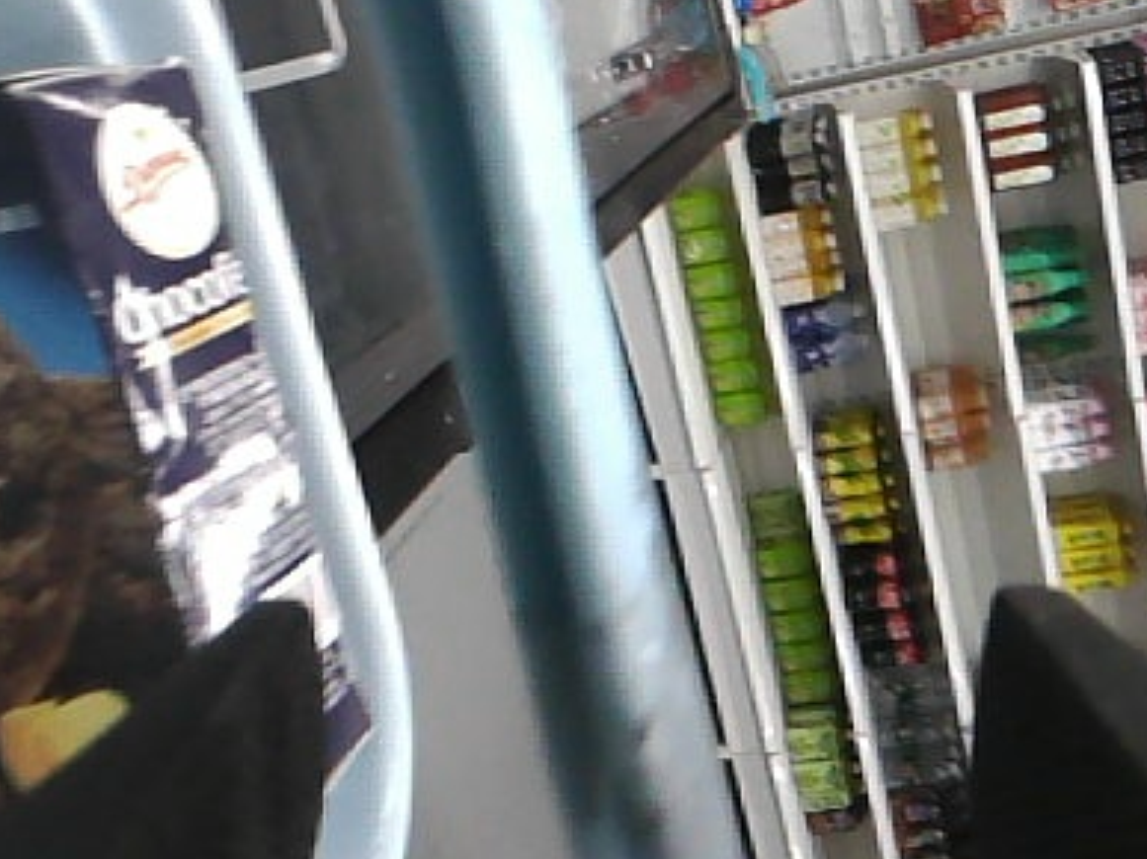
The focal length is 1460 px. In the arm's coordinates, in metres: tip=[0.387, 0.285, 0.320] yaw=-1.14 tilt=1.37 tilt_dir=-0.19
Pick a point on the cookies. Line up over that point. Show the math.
Cookies: at (13, 422)
Going straight down, the gripper lands at: (663, 686)
Offset right in the image ≈ 0.037 m (measured in the arm's xy plane; from this camera angle, the point appears left of the landing spot)
Offset up in the image ≈ 0.060 m
Image right, in the arm's axes = (cos(yaw), sin(yaw)) = (cos(-1.14), sin(-1.14)) = (0.418, -0.909)
Image up, in the arm's axes = (-sin(yaw), cos(yaw)) = (0.909, 0.418)
Move = offset right × image right + offset up × image up = 0.037 × (0.418, -0.909) + 0.060 × (0.909, 0.418) = (0.070, -0.009) m
Target = tip + move = (0.387, 0.285) + (0.070, -0.009) = (0.457, 0.276) m
Length of the move = √(0.070² + (-0.009)²) = 0.071 m
Lined up already (within 0.02 m)? 0.071 ≥ 0.02, so no
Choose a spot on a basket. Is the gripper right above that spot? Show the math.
Basket: at (342, 564)
Going straight down, the gripper lands at: (663, 686)
Offset right in the image ≈ 0.095 m (measured in the arm's xy plane; from this camera angle, the point appears left of the landing spot)
Offset up in the image ≈ 0.058 m
Image right, in the arm's axes = (cos(yaw), sin(yaw)) = (cos(-1.14), sin(-1.14)) = (0.418, -0.909)
Image up, in the arm's axes = (-sin(yaw), cos(yaw)) = (0.909, 0.418)
Move = offset right × image right + offset up × image up = 0.095 × (0.418, -0.909) + 0.058 × (0.909, 0.418) = (0.092, -0.062) m
Target = tip + move = (0.387, 0.285) + (0.092, -0.062) = (0.479, 0.223) m
Length of the move = √(0.092² + (-0.062)²) = 0.111 m
Lined up (within 0.02 m)? 0.111 ≥ 0.02, so no
